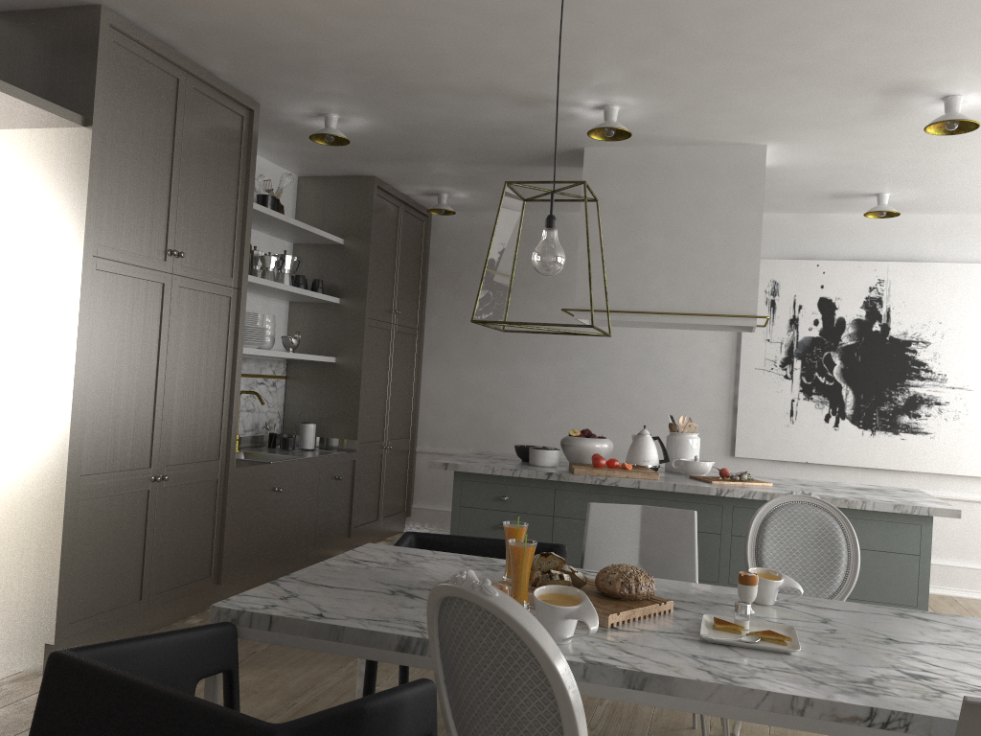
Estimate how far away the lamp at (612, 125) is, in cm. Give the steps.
Edges: (587, 133), (631, 133)
Physical span ≈ 19.7 cm
Apparent span = 631 − 587 = 44 px
Focal length ≈ 850 px
Distance from the camera = focal length × physical span / apparent span = 850 × 19.7 / 44 = 380.6 cm
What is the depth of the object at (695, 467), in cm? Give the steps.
Edges: (671, 463), (714, 464)
Physical span ≈ 21.5 cm
Apparent span = √((714 − 671)² + (464 − 463)²) = 43 px
Distance from the camera = focal length × physical span / apparent span = 850 × 21.5 / 43 = 425.0 cm
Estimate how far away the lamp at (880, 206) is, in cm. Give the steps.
Edges: (863, 214), (900, 214)
Physical span ≈ 21.5 cm
Apparent span = 900 − 863 = 37 px
Distance from the camera = focal length × physical span / apparent span = 850 × 21.5 / 37 = 493.9 cm
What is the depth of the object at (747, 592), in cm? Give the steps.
Edges: (748, 571), (746, 614)
Physical span ≈ 10.8 cm
Apparent span = √((748 − 746)² + (614 − 571)²) = 43 px
Distance from the camera = focal length × physical span / apparent span = 850 × 10.8 / 43 = 213.5 cm
